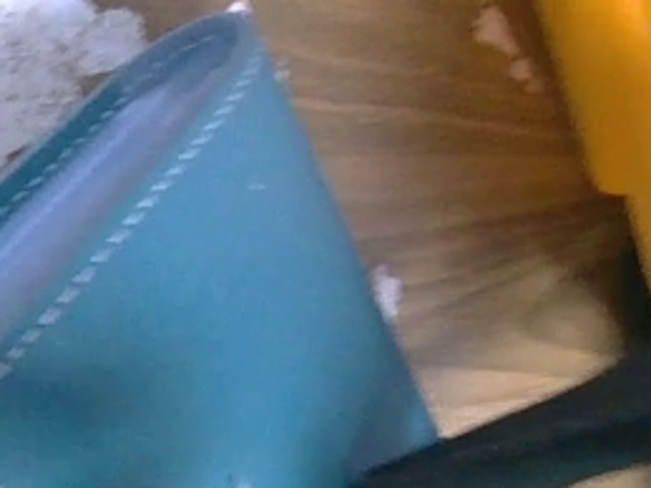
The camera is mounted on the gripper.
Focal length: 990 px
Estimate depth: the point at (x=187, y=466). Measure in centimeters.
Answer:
11.3cm.
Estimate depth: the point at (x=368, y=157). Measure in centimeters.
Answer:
17.6cm.
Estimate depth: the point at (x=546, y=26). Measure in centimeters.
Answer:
20.8cm.
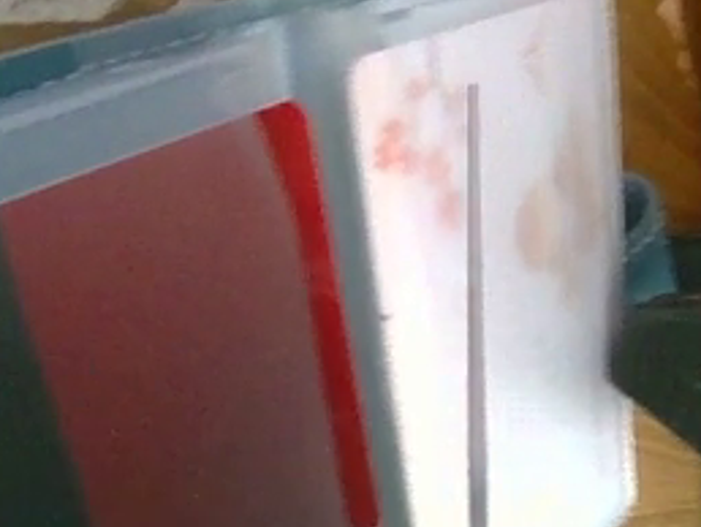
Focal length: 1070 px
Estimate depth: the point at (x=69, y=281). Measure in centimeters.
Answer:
8.9cm.
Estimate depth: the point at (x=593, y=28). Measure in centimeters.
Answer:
15.4cm.
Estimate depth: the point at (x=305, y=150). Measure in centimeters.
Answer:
11.1cm.
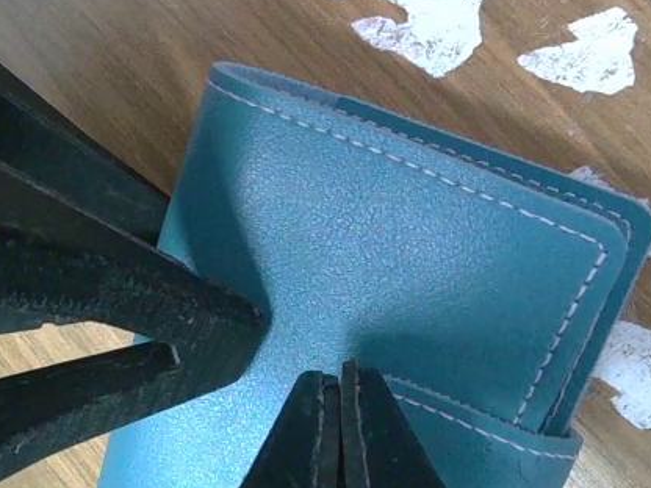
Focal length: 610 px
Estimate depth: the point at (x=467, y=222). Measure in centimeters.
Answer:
9.0cm.
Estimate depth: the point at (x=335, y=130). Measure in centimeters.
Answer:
9.5cm.
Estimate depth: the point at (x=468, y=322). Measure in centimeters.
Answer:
9.4cm.
